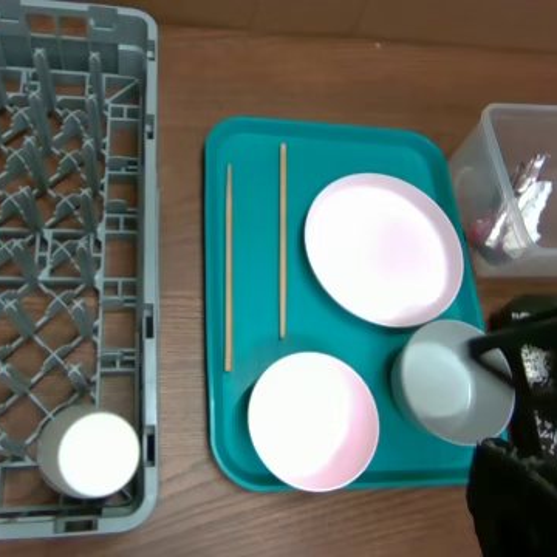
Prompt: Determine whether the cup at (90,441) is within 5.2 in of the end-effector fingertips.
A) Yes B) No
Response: B

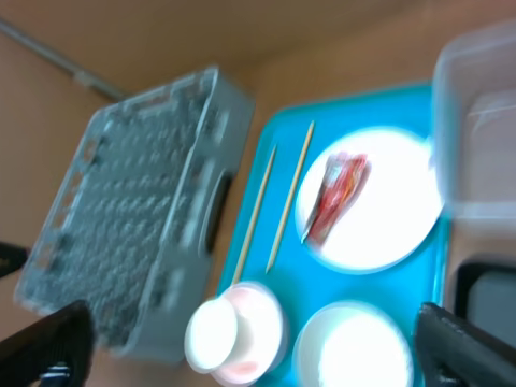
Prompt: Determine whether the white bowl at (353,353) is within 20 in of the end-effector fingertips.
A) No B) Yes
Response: B

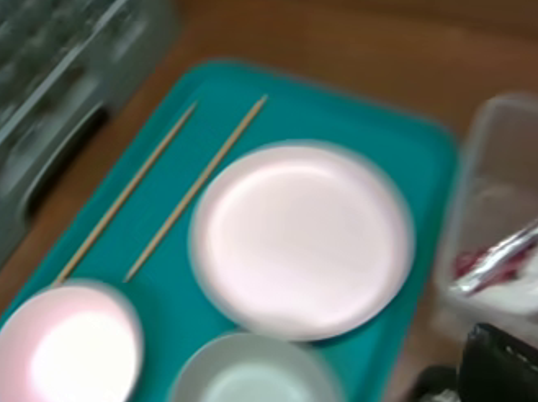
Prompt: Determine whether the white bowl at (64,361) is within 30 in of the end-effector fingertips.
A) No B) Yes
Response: B

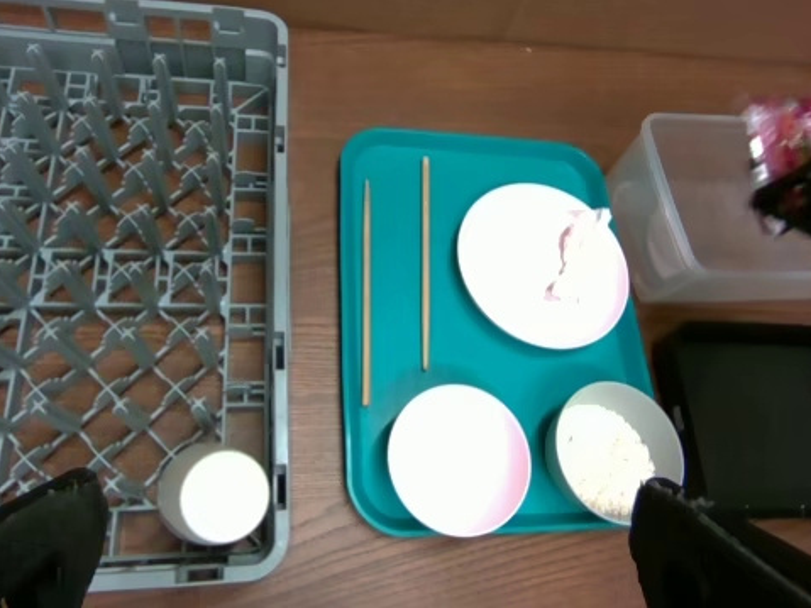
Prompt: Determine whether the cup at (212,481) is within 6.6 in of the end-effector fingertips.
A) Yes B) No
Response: B

